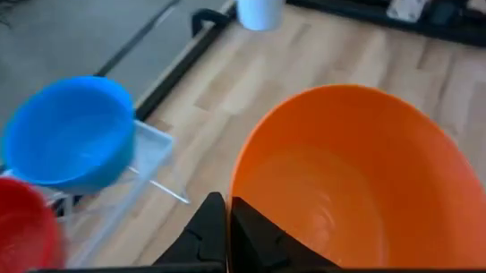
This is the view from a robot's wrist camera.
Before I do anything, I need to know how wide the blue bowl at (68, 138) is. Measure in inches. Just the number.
5

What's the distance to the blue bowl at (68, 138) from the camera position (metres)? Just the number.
0.31

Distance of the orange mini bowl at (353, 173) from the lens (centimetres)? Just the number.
16

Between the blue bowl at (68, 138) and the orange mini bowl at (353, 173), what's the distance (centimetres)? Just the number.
27

